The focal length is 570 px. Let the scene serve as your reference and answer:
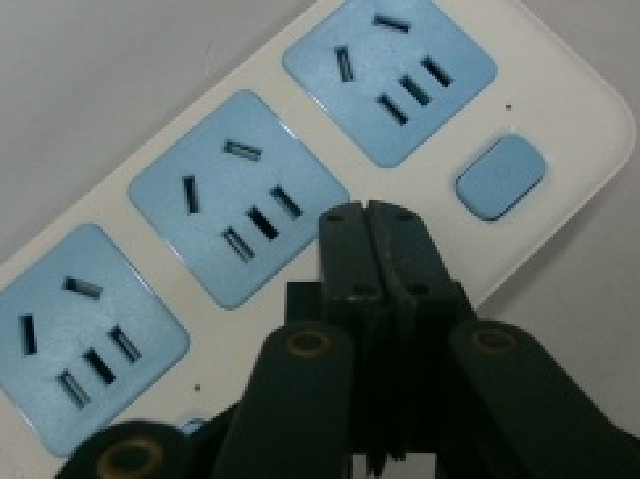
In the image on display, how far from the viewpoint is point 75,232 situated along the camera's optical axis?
0.382 ft

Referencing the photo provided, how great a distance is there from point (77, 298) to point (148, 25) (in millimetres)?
84

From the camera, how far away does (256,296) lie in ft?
0.37

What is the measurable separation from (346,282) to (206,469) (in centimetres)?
3.0

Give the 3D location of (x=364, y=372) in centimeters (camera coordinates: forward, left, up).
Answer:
(7.6, -0.6, -1.7)

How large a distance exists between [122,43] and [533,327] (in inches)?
5.23

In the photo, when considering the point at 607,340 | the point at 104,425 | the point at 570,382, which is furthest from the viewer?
the point at 607,340

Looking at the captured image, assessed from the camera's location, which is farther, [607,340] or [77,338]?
[607,340]

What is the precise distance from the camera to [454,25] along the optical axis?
122 millimetres

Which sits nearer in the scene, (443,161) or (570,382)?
(570,382)

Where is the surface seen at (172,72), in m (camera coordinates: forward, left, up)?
(0.154, 0.041, 0.046)

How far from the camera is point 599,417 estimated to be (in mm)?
58

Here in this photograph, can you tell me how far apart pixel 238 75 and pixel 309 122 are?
0.02 metres

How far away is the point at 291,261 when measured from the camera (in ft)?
0.38

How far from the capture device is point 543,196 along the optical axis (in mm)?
117

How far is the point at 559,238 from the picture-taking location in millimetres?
145

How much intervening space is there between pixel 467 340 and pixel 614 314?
0.09 metres

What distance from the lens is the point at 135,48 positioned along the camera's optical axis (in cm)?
15.6

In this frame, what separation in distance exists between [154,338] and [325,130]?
0.06 meters

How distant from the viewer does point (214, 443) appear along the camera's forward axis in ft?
0.21

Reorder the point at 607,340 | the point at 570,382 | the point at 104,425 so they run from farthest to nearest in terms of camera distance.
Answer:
the point at 607,340 → the point at 104,425 → the point at 570,382

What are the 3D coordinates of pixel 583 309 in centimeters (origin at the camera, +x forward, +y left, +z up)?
(14.2, -6.5, -1.7)
